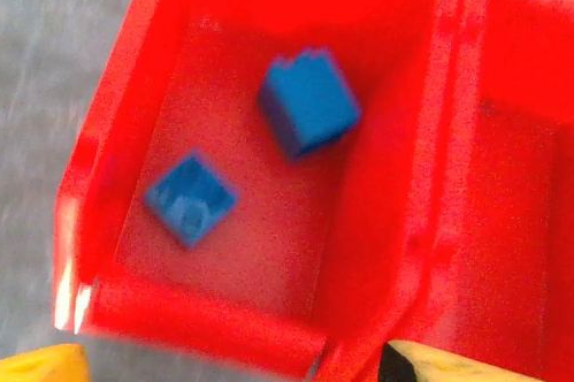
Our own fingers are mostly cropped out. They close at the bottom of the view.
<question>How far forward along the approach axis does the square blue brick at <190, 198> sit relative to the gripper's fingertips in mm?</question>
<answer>113 mm.</answer>
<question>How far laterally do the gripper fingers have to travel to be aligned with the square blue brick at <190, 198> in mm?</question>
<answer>Left: 17 mm.</answer>
